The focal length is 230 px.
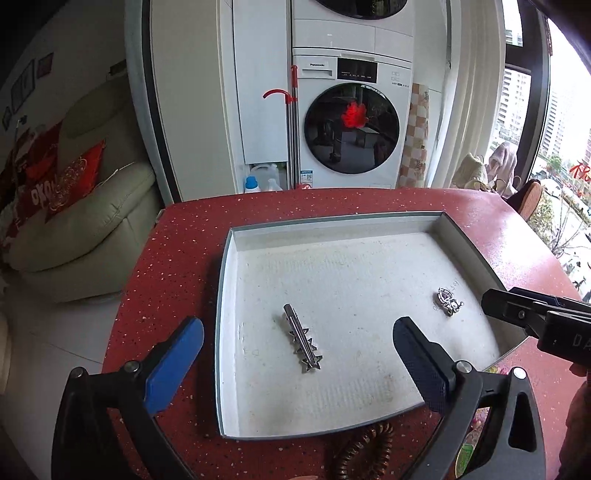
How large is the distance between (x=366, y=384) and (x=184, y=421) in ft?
0.511

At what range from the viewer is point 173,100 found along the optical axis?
598mm

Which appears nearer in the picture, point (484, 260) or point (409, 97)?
point (484, 260)

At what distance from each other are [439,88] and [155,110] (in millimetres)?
1527

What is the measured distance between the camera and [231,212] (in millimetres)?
342

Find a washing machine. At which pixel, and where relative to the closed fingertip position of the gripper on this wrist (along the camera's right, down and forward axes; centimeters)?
(351, 126), offset (26.6, -66.2, 85.4)

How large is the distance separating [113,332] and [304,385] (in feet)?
0.725

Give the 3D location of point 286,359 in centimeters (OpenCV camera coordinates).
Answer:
(-0.9, 9.0, 17.8)

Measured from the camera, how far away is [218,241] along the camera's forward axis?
294mm

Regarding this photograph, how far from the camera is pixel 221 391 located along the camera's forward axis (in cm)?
13.1

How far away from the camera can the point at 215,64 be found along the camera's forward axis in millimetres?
536

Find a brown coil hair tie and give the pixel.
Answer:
(366, 454)

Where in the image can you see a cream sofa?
(85, 222)

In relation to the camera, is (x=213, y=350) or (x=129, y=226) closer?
(x=213, y=350)

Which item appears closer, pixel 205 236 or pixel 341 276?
pixel 341 276

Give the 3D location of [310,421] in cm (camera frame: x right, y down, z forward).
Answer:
(1.0, 12.8, 13.8)

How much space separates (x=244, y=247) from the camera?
269 mm

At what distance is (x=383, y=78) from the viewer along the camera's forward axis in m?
0.801

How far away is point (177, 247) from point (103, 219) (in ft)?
1.703

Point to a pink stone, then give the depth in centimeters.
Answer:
(448, 300), 20.3 centimeters

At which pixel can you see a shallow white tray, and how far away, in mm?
(259,236), 263 mm

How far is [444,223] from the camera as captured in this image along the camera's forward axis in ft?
0.901

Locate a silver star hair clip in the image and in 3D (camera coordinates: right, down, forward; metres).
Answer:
(304, 340), at (0.005, 0.073, 0.181)
